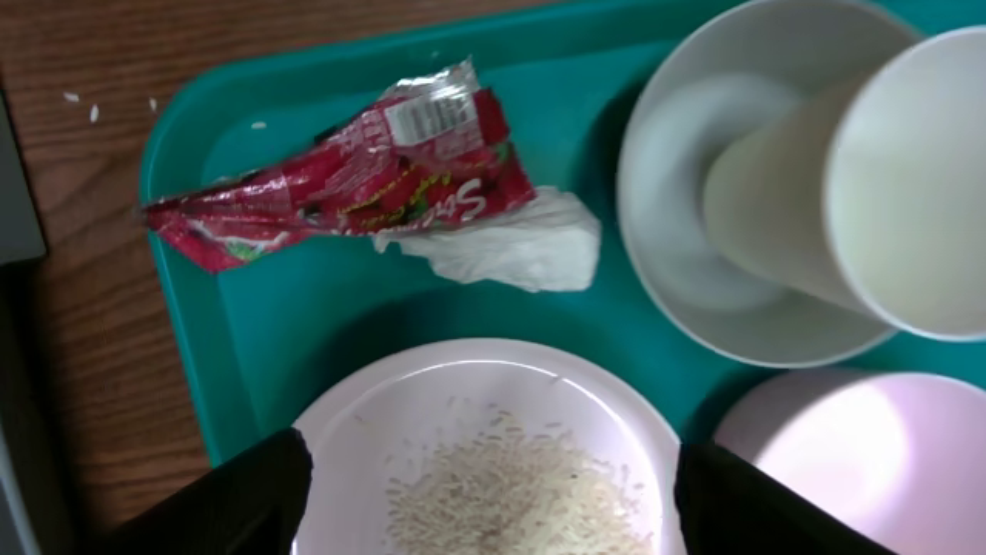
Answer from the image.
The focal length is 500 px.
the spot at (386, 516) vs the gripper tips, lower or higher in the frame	Lower
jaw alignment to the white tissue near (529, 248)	1.3 cm right, 0.6 cm up
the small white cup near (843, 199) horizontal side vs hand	Right
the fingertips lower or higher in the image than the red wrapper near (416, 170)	Lower
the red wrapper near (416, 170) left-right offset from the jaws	2.6 cm left
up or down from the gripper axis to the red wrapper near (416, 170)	Up
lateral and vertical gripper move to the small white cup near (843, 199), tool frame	8.6 cm right, 3.7 cm up
